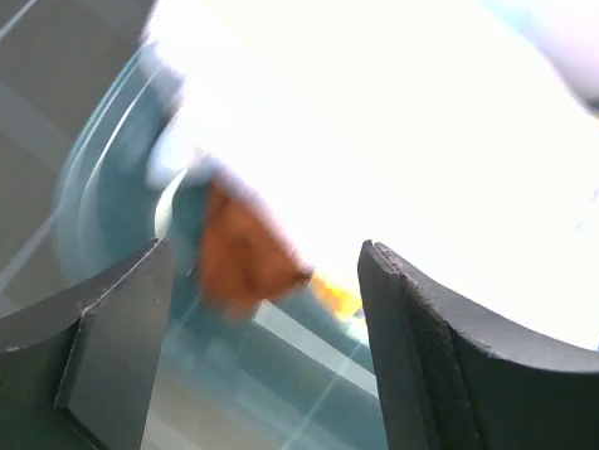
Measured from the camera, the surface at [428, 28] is 0.236 meters away.
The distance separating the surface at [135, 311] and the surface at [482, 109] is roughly 0.193 meters.
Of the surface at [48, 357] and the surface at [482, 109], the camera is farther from the surface at [482, 109].
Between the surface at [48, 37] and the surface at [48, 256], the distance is 0.152 meters.
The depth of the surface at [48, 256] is 0.319 meters.
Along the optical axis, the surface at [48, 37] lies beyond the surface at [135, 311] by 0.217 meters.
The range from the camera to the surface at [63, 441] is 0.075 meters.
